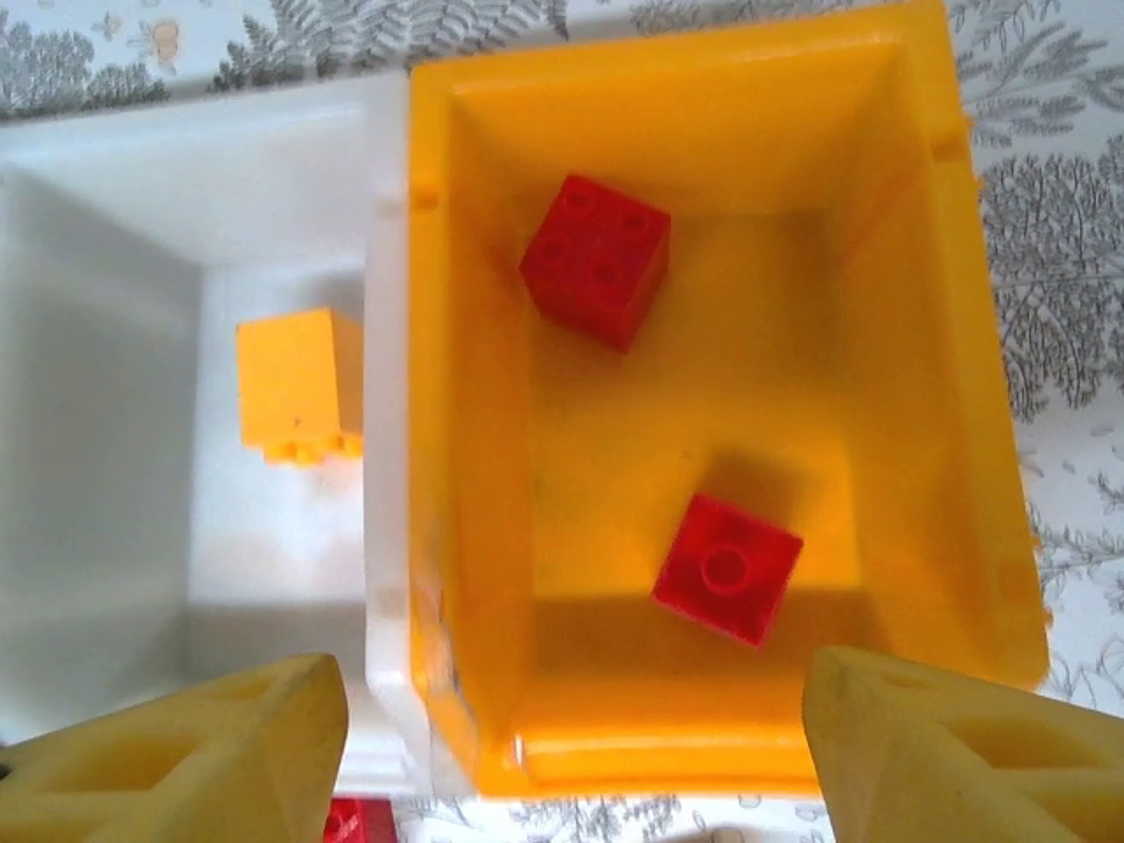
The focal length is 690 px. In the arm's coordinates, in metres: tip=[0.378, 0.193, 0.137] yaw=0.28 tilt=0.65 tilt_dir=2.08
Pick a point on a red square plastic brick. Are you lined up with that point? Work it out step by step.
Red square plastic brick: pixel (727, 569)
Going straight down, the gripper lands at: (638, 610)
Gap right in the image: about 0.026 m
Gap up in the image: about 0.012 m
Image right, in the arm's axes = (cos(yaw), sin(yaw)) = (cos(0.28), sin(0.28)) = (0.961, 0.276)
Image up, in the arm's axes = (-sin(yaw), cos(yaw)) = (-0.276, 0.961)
Move = gap right * image right + gap up * image up = 0.026 * (0.961, 0.276) + 0.012 * (-0.276, 0.961) = (0.022, 0.019) m
Target = tip + move = (0.378, 0.193) + (0.022, 0.019) = (0.400, 0.212) m
Length of the move = sqrt(0.022^2 + 0.019^2) = 0.029 m
Lined up (within 0.02 m)? 0.029 >= 0.02, so no
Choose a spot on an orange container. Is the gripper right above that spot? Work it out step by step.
Orange container: pixel (810, 378)
Going straight down, the gripper lands at: (638, 610)
Gap right in the image: about 0.055 m
Gap up in the image: about 0.068 m
Image right, in the arm's axes = (cos(yaw), sin(yaw)) = (cos(0.28), sin(0.28)) = (0.961, 0.276)
Image up, in the arm's axes = (-sin(yaw), cos(yaw)) = (-0.276, 0.961)
Move = gap right * image right + gap up * image up = 0.055 * (0.961, 0.276) + 0.068 * (-0.276, 0.961) = (0.034, 0.081) m
Target = tip + move = (0.378, 0.193) + (0.034, 0.081) = (0.412, 0.274) m
Length of the move = sqrt(0.034^2 + 0.081^2) = 0.088 m
Lined up (within 0.02 m)? 0.088 >= 0.02, so no
